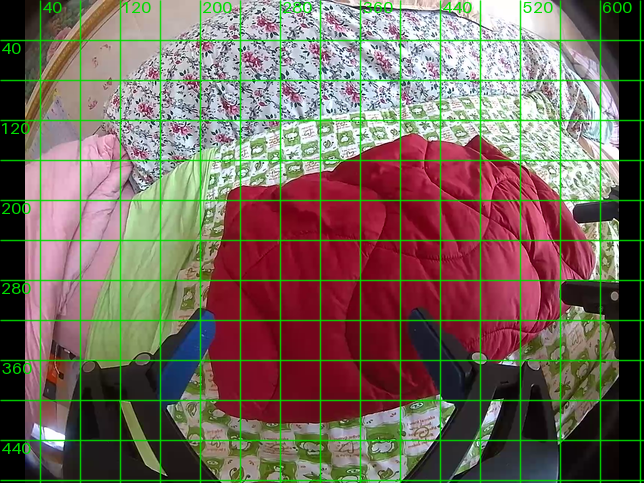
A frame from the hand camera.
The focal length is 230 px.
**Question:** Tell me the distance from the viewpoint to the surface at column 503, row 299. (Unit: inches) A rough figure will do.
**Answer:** 5 in.

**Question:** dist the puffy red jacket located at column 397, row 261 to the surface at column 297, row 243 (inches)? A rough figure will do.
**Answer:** 4 in.

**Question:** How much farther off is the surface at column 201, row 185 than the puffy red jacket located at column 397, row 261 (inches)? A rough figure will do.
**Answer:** 12 in.

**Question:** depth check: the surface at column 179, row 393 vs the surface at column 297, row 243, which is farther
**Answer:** The surface at column 297, row 243.

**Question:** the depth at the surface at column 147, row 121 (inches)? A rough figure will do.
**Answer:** 16 in.

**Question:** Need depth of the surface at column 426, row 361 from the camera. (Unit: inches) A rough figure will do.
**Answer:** 3 in.

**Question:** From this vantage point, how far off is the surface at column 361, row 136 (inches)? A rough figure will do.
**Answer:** 18 in.

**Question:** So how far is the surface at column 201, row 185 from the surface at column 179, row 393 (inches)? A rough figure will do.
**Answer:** 20 in.

